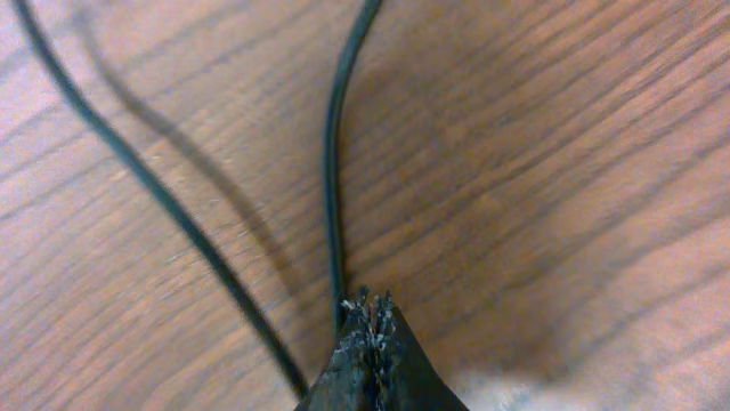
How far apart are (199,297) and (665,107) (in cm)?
13.9

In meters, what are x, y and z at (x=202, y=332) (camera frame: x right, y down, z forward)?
(-0.049, 0.040, 0.113)

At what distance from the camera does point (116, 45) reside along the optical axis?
0.415 feet

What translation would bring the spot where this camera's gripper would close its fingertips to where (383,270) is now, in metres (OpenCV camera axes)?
(0.006, -0.016, 0.009)

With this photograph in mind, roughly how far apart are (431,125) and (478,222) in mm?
30

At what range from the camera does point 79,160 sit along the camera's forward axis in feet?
0.415

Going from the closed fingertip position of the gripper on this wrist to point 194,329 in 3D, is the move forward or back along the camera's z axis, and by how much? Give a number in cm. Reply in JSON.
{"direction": "forward", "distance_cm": 1.9}

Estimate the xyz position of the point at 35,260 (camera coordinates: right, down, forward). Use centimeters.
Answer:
(-11.3, 2.0, 12.7)

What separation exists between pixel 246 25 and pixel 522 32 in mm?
83

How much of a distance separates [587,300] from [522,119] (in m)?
0.050

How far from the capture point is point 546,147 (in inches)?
3.82

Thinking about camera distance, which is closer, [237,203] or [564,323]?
[564,323]

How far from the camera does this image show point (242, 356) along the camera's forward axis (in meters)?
0.110

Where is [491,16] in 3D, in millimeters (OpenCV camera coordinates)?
(36, -52, 102)

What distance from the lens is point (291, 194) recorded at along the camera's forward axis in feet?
0.362

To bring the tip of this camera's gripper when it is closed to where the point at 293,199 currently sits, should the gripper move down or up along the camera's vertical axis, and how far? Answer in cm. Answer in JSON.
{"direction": "up", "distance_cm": 3.6}

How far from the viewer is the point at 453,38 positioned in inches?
4.09

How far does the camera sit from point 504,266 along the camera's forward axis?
97mm

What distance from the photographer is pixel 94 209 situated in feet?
0.407

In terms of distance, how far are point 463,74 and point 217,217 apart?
8.4cm

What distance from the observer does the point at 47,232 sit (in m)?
0.127

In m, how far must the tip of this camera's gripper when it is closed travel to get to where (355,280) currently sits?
0.017

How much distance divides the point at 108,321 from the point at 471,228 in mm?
119
